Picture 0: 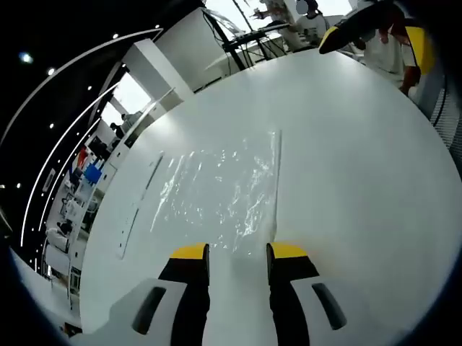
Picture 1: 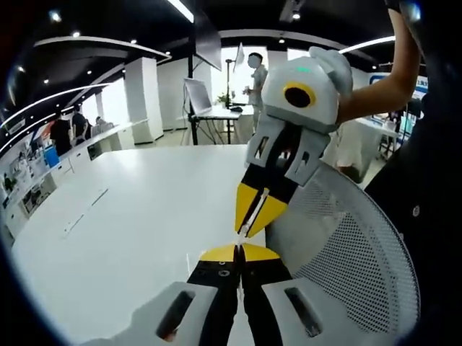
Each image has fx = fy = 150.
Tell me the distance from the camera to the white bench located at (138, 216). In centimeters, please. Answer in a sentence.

The camera is 34.1 centimeters from the white bench located at (138, 216).

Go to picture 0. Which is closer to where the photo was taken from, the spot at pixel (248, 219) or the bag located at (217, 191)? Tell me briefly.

The spot at pixel (248, 219).

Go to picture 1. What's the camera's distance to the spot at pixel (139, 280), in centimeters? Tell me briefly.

Around 18.8 centimeters.

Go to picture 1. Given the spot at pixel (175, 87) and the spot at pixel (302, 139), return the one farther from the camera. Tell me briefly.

The spot at pixel (175, 87) is further.

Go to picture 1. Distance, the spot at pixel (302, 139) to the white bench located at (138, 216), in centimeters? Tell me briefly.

The distance is about 41.5 centimeters.

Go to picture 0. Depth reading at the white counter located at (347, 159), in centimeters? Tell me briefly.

The white counter located at (347, 159) sits about 13.4 centimeters away.

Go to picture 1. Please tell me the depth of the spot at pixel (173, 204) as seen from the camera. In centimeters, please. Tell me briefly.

Roughly 38.8 centimeters from the viewpoint.

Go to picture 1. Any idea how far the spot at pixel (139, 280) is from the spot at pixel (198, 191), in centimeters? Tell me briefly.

My estimate is 29.4 centimeters.

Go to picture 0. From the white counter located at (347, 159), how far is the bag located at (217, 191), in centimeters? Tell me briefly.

Roughly 17.0 centimeters in a straight line.

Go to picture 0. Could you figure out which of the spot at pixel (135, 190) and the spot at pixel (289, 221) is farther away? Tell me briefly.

The farther one is the spot at pixel (135, 190).

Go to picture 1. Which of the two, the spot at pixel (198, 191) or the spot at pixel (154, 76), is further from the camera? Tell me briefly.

The spot at pixel (154, 76) is deeper.

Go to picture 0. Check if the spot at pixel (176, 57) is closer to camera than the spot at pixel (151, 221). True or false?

false

